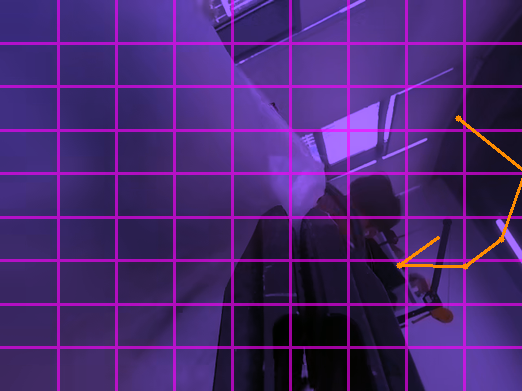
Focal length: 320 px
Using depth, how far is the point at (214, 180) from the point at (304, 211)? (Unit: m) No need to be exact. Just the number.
0.03
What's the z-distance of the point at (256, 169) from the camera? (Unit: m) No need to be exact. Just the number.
0.10
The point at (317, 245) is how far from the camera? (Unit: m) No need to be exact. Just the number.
0.07
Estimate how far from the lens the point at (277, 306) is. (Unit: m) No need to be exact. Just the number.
0.06
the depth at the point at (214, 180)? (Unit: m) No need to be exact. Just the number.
0.10
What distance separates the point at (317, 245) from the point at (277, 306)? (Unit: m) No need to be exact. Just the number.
0.02
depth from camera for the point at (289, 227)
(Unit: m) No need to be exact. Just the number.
0.08
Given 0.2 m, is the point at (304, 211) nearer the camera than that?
yes
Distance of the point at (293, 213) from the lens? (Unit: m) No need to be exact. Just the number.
0.09
